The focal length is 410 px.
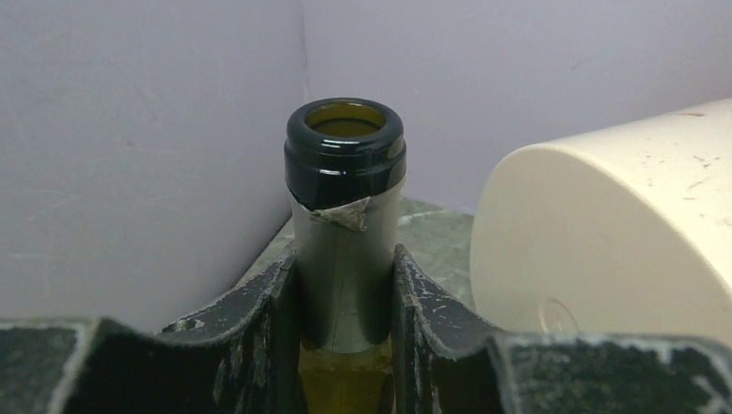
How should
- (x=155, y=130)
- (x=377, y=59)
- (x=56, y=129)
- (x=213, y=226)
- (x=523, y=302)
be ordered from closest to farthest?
(x=56, y=129)
(x=523, y=302)
(x=155, y=130)
(x=213, y=226)
(x=377, y=59)

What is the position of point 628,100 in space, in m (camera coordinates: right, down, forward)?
(0.259, -0.106, 0.399)

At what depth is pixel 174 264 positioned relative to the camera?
0.390m

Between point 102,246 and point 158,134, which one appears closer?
point 102,246

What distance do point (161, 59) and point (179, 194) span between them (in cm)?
11.9

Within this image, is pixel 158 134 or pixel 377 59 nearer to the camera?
pixel 158 134

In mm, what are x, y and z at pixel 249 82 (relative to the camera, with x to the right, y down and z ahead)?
(-123, -132, 431)

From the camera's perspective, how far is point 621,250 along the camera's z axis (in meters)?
0.207

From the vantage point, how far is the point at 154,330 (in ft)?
1.261

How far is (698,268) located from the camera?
6.72 inches

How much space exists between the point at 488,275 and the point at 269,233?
0.307m

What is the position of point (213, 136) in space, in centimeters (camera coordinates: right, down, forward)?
(-14.9, -6.9, 39.9)

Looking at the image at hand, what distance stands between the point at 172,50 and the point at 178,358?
1.166ft

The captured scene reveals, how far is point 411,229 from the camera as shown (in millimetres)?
526

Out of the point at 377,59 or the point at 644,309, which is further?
the point at 377,59

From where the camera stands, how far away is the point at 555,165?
23.9cm

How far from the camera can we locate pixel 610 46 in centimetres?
37.8

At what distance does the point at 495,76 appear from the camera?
17.24 inches

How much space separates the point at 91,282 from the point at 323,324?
1.007ft

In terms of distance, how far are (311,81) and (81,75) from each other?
30.9cm

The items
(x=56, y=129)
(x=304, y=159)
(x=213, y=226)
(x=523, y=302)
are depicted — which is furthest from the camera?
(x=213, y=226)

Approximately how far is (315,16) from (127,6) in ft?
0.796

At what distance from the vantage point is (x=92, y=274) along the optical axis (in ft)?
1.011
